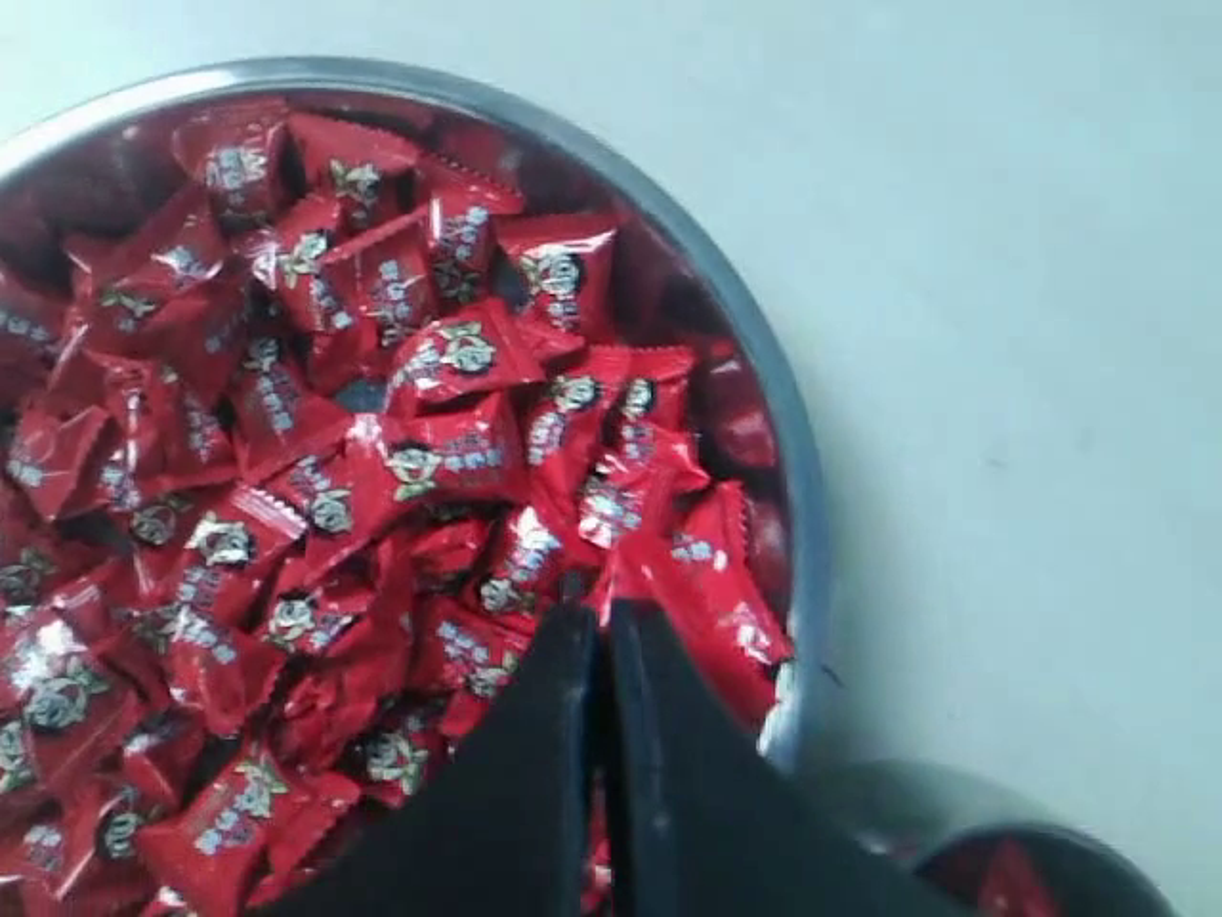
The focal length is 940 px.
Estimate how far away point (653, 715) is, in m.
0.088
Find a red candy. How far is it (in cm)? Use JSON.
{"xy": [562, 253], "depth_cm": 23.4}
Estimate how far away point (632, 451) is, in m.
0.232
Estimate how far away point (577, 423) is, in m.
0.229
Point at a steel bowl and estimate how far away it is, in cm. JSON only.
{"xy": [90, 170], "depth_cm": 22.5}
